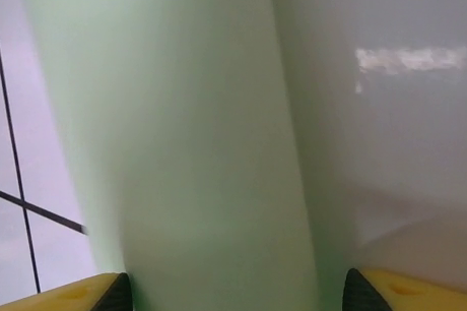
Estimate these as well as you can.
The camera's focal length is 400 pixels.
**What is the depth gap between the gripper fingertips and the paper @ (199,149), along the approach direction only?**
9 millimetres

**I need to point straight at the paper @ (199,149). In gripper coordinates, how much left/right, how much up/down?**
left: 8 millimetres / up: 33 millimetres

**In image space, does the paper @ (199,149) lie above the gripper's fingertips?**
yes

